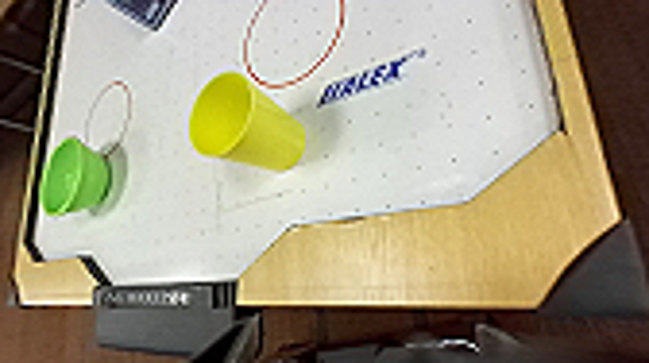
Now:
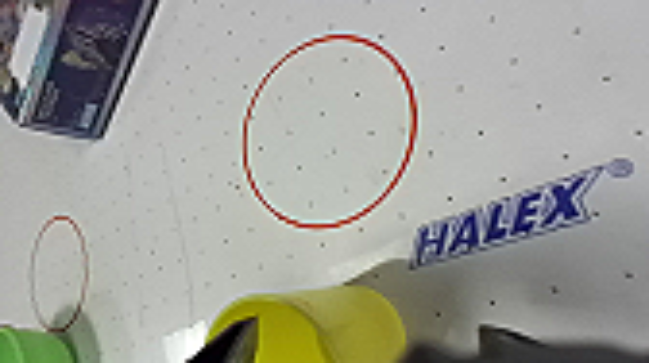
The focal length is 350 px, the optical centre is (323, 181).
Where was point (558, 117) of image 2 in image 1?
[404, 27]
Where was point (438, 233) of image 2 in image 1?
[335, 87]
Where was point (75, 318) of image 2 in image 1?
[114, 150]
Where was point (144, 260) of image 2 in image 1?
[169, 110]
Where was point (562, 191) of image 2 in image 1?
[394, 64]
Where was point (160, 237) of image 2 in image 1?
[183, 94]
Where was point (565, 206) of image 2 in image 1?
[394, 72]
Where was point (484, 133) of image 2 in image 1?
[371, 34]
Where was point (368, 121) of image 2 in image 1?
[318, 26]
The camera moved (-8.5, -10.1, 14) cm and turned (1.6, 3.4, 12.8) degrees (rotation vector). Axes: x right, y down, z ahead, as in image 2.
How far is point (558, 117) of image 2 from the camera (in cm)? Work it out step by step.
Same point in image 1: (404, 27)
Lens distortion: small
Without the rotation = (404, 27) rotated by (-1.6, -3.4, -12.8) degrees = (348, 28)
Shift in x = 348 - 558 = -210 px
Pixels from centre = 348 - 323 = 25 px
Depth = (focal length · move right - pixels from centre · move ahead) / shift = (350 · (-8.5) - 25 · 14) / (-210) = (-2975 - 350) / (-210) = -3325 / (-210) = 15.8 cm
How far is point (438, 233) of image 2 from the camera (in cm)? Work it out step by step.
Same point in image 1: (335, 87)
Lens distortion: small
Without the rotation = (335, 87) rotated by (-1.6, -3.4, -12.8) degrees = (294, 99)
Shift in x = 294 - 438 = -144 px
Pixels from centre = 294 - 323 = -29 px
Depth = (focal length · move right - pixels from centre · move ahead) / shift = (350 · (-8.5) - (-29) · 14) / (-144) = (-2975 - (-406)) / (-144) = -2569 / (-144) = 17.8 cm
